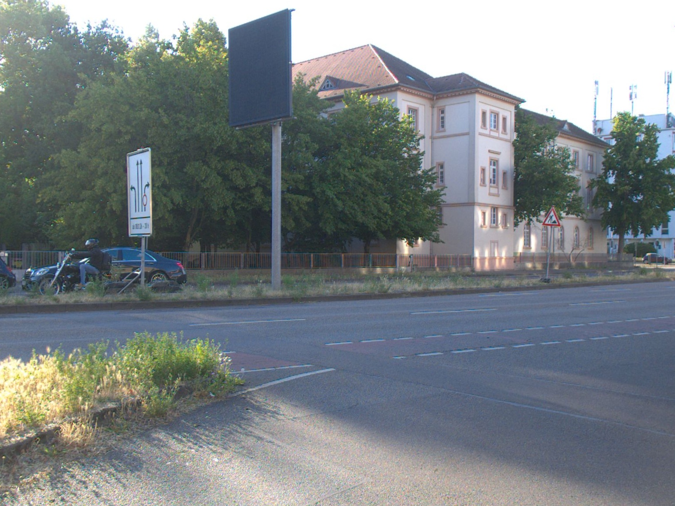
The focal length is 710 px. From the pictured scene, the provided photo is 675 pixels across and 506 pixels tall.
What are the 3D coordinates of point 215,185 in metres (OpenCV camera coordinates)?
(-6.04, -3.19, 34.83)

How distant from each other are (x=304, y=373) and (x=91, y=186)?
91.1ft

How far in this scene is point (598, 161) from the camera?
7905 centimetres

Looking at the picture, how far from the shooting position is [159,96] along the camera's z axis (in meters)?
34.8

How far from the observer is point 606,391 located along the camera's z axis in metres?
8.23

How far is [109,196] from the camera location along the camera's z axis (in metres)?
33.1

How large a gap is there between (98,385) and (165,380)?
2.90 feet

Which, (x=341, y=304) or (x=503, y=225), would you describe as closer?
(x=341, y=304)

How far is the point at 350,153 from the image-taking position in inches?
1513

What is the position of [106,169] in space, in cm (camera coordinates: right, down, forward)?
(-1074, -372, 3268)

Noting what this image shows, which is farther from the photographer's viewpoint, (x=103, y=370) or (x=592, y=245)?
(x=592, y=245)

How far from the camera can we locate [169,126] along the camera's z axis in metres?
33.7

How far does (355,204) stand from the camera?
3840 centimetres

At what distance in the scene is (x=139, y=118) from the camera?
33960 mm

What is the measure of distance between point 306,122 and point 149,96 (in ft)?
27.4

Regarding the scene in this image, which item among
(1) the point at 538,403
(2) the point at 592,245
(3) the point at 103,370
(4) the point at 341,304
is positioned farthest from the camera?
(2) the point at 592,245

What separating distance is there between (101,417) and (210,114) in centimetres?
3102

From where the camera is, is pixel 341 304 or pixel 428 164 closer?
pixel 341 304

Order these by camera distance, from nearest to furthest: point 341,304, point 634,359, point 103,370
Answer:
point 103,370, point 634,359, point 341,304

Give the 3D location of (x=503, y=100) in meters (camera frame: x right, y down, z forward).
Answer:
(12.80, -11.18, 55.21)

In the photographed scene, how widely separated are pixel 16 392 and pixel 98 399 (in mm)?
713

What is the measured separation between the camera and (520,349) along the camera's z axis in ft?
36.9

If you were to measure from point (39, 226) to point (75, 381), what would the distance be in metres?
37.1
